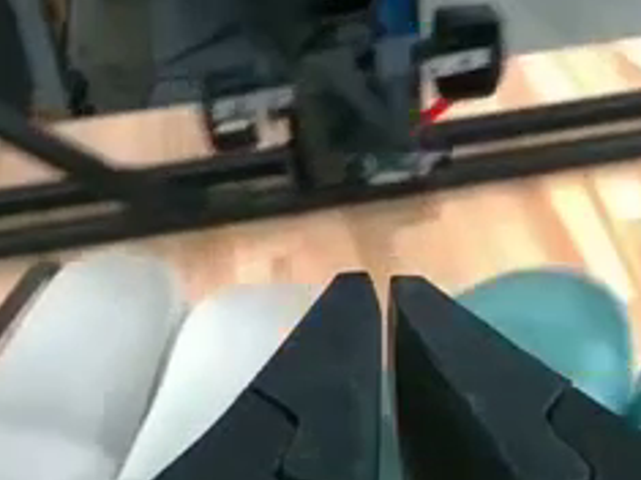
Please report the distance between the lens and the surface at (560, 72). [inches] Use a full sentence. Seen from the camera, the surface at (560, 72) lies at a depth of 34.1 in.
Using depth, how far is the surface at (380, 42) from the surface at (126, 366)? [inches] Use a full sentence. The 3D distance between the surface at (380, 42) and the surface at (126, 366) comes to 8.8 in.
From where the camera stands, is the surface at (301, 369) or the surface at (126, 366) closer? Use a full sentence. Checking the surface at (301, 369) against the surface at (126, 366), the one with less depth is the surface at (301, 369).
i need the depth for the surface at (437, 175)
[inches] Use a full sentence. The surface at (437, 175) is at a depth of 29.4 in.
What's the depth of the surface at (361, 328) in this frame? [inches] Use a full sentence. The camera's distance to the surface at (361, 328) comes out to 3.5 in.
